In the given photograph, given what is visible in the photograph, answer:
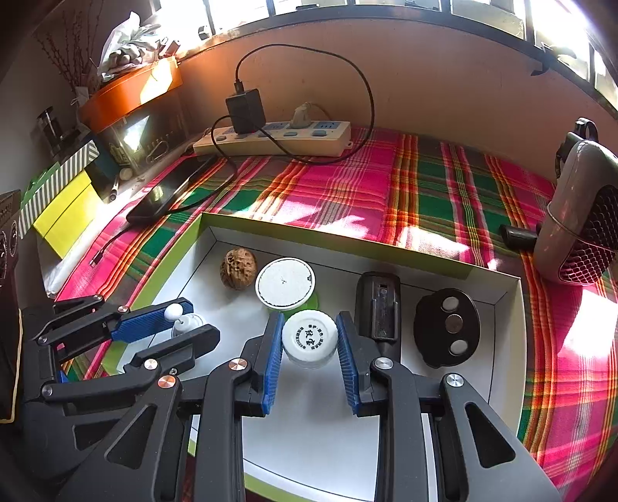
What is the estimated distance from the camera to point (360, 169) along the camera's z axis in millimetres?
255

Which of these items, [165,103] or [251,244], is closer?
[251,244]

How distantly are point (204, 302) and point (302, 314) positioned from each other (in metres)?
0.093

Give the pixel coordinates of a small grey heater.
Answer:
[579,232]

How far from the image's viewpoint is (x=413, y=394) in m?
0.061

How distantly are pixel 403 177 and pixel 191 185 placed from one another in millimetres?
272

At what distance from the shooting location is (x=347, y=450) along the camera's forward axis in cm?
9.6

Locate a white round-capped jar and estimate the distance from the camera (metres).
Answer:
(309, 335), 0.105 metres

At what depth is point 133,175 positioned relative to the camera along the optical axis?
382mm

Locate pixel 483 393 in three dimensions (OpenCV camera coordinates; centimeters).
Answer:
(10.7, 8.2, 9.7)

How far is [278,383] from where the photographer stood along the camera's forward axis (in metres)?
0.126

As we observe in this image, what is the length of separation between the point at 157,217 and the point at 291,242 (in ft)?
0.619

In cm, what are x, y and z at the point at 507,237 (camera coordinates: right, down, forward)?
(18.6, -2.0, 16.3)

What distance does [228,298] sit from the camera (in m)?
0.166

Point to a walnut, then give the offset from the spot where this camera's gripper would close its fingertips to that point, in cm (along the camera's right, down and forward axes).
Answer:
(238, 267), offset (-4.7, -3.1, 2.4)

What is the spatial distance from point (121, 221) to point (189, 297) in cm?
22.8

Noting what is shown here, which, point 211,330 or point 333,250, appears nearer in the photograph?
point 211,330

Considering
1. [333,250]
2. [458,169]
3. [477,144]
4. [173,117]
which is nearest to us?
[333,250]

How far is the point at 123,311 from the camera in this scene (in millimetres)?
111

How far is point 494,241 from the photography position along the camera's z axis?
0.554 feet
